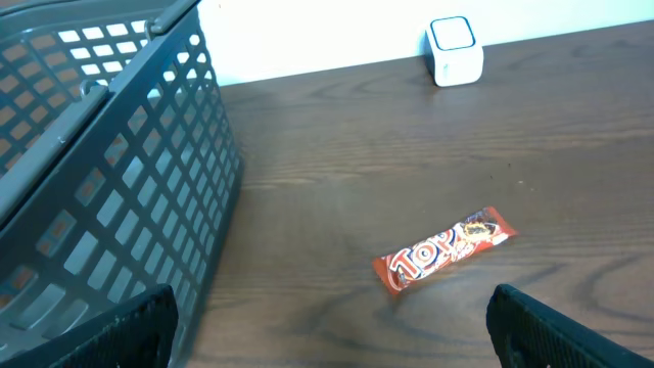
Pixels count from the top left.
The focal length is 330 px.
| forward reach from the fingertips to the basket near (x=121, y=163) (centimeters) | 15.0 |
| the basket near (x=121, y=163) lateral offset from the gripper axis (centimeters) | left: 15.1 |
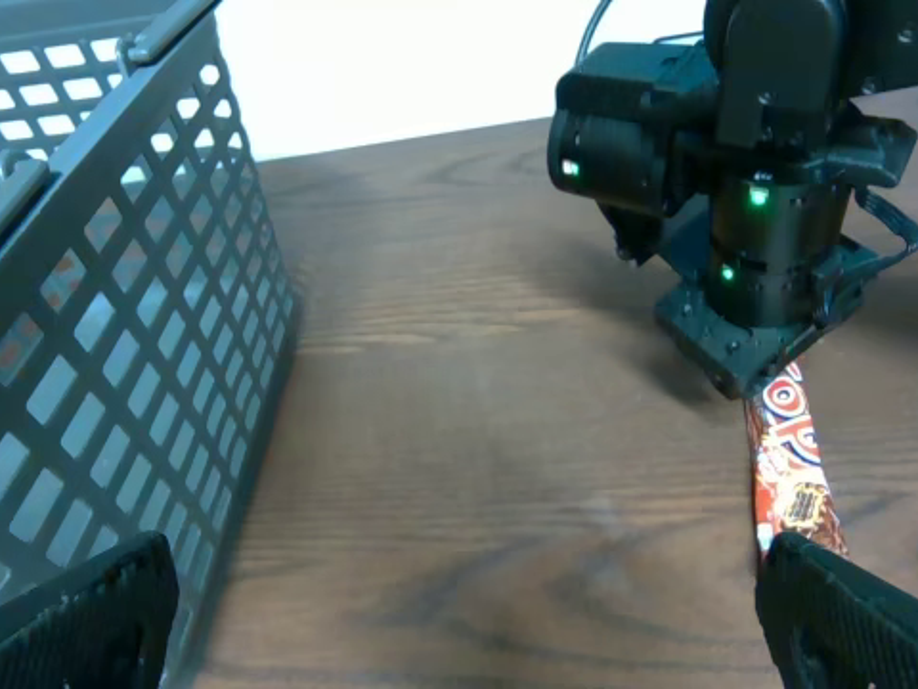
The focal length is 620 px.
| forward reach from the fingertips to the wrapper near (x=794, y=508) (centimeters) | 20.4 |
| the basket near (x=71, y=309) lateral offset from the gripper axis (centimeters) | left: 15.2 |
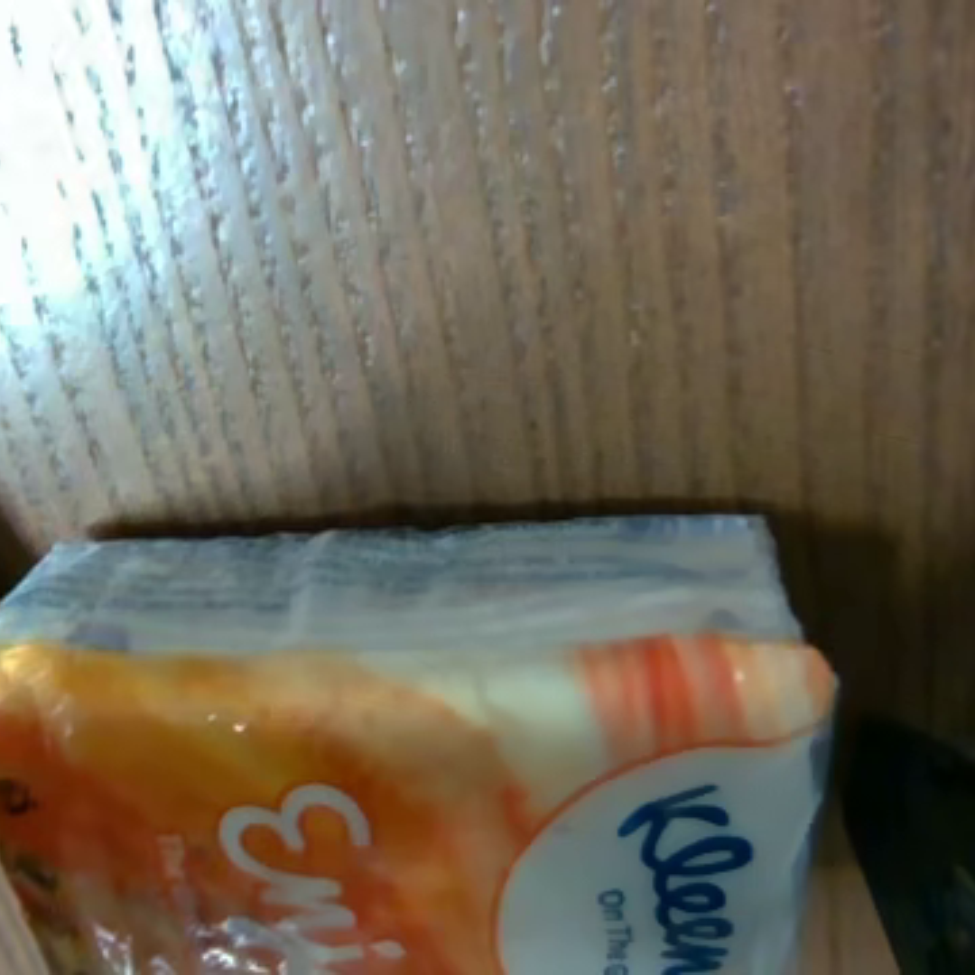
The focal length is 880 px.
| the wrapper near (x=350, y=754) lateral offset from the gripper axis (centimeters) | left: 0.3 |
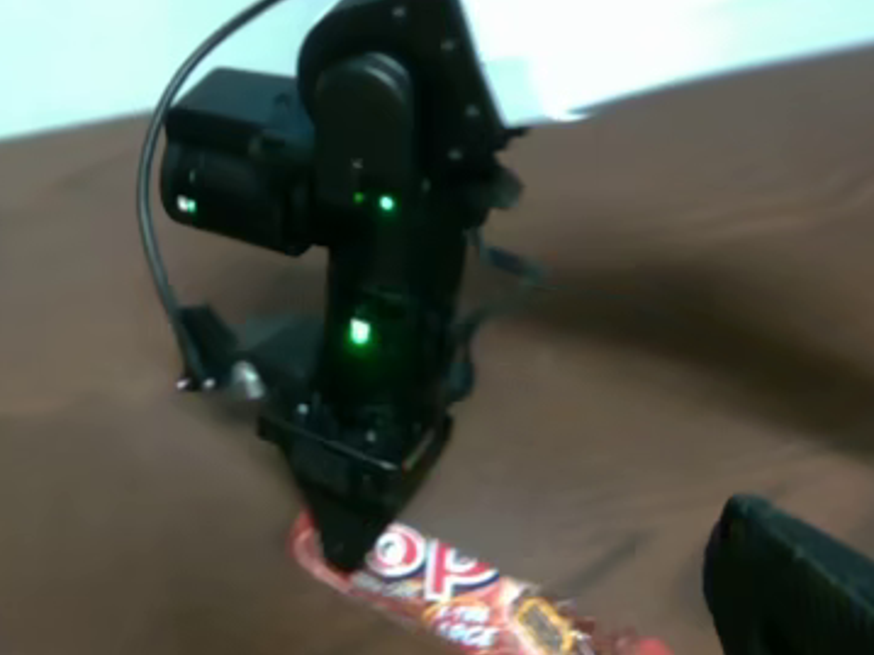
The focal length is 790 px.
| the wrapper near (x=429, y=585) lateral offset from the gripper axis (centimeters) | right: 4.6 |
